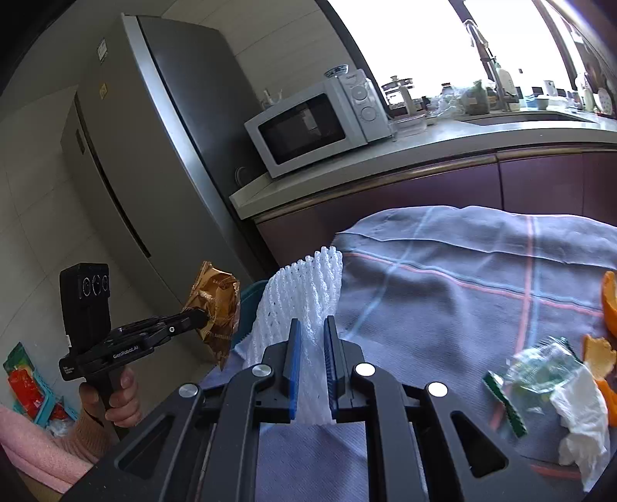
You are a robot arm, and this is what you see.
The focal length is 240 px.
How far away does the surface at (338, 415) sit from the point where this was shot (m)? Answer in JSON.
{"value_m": 0.064}
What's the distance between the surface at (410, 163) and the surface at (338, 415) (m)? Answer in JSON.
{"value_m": 0.550}
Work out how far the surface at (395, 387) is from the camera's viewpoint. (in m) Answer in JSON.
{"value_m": 0.068}
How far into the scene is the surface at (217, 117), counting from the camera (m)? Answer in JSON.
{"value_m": 0.690}
